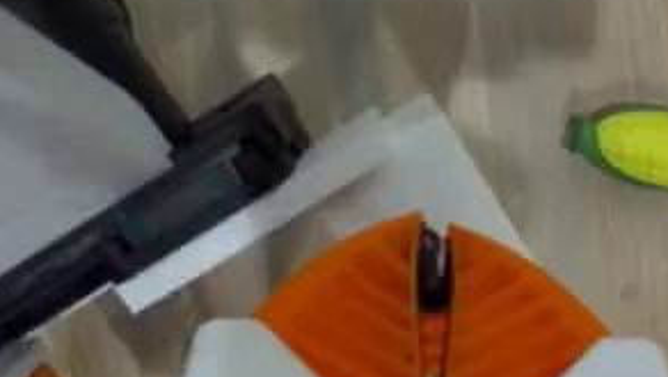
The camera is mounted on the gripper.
> Which is nearest the camera out of pixel (618, 44) and pixel (358, 250)?
Pixel (358, 250).
> Where along the depth axis is pixel (634, 254), counting from the camera?
About 15.5 inches.
> what depth is pixel (172, 39) at
About 14.9 inches.
> Is pixel (653, 30) nearer to the point the photo was taken from than pixel (360, 325)? True or false?
False.
> Tell me the distance between the camera and pixel (591, 99).
About 15.0 inches.
> Between pixel (360, 325) and pixel (618, 44), what's the distance?
About 11.0 inches.
> What is the direct line distance between pixel (172, 39) and pixel (653, 30)?
About 8.5 inches.
